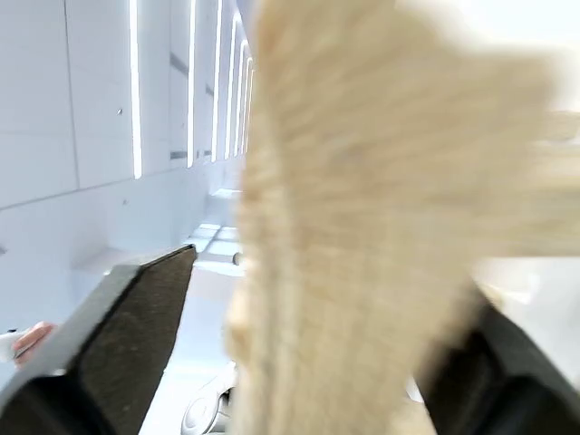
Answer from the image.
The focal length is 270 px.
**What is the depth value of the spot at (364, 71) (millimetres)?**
Roughly 60 millimeters

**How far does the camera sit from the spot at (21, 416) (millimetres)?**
Roughly 45 millimeters

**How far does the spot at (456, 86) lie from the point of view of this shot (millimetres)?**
Roughly 58 millimeters

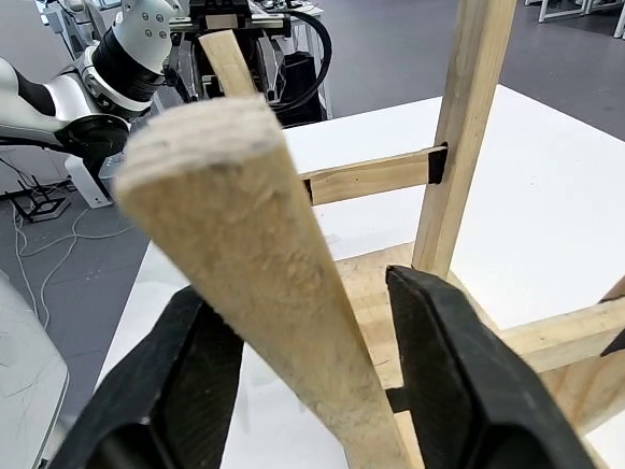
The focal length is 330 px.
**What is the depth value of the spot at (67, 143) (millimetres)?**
Roughly 358 millimeters

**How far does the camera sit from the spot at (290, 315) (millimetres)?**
Roughly 66 millimeters

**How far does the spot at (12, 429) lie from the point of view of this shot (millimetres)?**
Roughly 227 millimeters

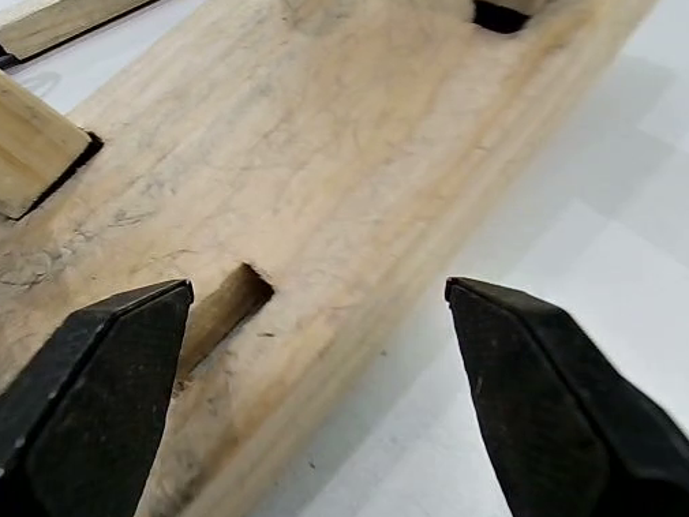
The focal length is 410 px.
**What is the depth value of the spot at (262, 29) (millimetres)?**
Roughly 168 millimeters

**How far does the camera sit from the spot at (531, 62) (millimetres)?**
Roughly 124 millimeters

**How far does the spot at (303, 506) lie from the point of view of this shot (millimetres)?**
Roughly 103 millimeters

